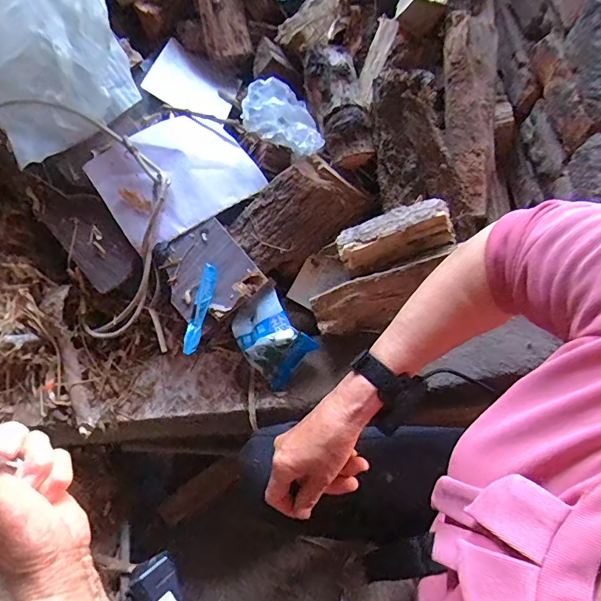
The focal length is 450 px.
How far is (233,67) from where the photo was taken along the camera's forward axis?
687 millimetres

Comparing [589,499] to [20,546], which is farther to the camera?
[20,546]

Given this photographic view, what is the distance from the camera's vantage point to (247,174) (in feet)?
2.008

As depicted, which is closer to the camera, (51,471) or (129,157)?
(51,471)

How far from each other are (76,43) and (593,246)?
1.832ft

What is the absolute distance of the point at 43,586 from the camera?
0.912 feet

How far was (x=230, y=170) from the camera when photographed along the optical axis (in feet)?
2.004

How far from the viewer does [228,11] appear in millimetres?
660

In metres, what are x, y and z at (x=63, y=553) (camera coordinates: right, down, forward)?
(-0.154, 0.165, 0.292)

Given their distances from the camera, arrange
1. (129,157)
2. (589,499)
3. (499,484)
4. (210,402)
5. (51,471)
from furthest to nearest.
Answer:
(210,402) → (129,157) → (51,471) → (499,484) → (589,499)

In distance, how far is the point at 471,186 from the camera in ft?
1.869

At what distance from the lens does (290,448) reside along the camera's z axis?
0.435 m

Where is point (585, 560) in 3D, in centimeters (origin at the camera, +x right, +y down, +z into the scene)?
(12.8, 11.7, 20.2)

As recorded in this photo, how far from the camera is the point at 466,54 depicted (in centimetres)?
56.8

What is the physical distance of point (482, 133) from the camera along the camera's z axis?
566 millimetres

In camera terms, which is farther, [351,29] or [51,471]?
[351,29]

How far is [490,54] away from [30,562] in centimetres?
70.8

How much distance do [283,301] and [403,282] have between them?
0.187 meters

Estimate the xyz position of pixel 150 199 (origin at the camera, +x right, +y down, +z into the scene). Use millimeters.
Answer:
(-195, -131, 586)

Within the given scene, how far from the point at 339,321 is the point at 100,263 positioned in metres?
0.333

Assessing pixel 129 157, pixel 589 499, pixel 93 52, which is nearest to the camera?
pixel 589 499

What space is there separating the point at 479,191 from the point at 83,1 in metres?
0.507

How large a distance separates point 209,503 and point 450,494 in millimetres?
645
